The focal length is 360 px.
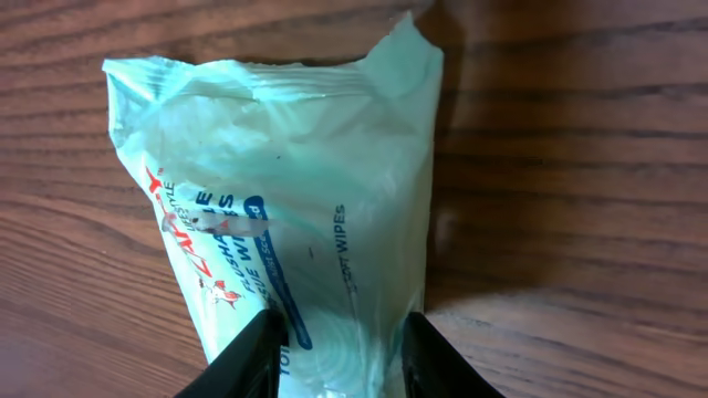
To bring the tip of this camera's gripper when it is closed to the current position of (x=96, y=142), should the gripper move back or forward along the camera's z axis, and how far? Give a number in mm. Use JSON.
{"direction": "forward", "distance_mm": 23}

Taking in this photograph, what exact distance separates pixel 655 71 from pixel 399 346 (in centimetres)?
7.7

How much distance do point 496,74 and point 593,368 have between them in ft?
0.263

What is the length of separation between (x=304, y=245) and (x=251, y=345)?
2.2cm

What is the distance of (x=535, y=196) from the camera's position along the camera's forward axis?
80 mm

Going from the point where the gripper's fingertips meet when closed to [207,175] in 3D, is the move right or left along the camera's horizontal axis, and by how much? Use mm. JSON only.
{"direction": "left", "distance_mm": 31}

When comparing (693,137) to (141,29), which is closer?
(693,137)

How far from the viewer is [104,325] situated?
0.553ft

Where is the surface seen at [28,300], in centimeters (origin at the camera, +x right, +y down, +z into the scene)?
(-16.7, 5.3, 18.4)

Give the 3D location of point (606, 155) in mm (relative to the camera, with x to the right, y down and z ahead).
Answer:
(52, -8, 72)

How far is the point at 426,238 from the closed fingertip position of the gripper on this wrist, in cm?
3.1

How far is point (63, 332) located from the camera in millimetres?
186

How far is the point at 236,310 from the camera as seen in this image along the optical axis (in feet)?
0.295

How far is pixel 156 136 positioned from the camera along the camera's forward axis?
3.38 inches

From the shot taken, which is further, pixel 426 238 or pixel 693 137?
pixel 426 238

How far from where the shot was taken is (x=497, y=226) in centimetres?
8.5

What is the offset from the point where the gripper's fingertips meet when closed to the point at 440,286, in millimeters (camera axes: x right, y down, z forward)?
(25, -10, 3)

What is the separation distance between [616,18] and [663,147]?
0.026m

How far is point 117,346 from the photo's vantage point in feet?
0.570

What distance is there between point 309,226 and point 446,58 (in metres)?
0.045

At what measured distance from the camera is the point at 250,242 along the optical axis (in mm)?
76

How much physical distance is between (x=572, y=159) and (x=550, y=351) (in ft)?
0.176

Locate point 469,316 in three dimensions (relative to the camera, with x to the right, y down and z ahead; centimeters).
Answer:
(3.3, 3.3, 9.9)

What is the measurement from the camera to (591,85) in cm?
6.8
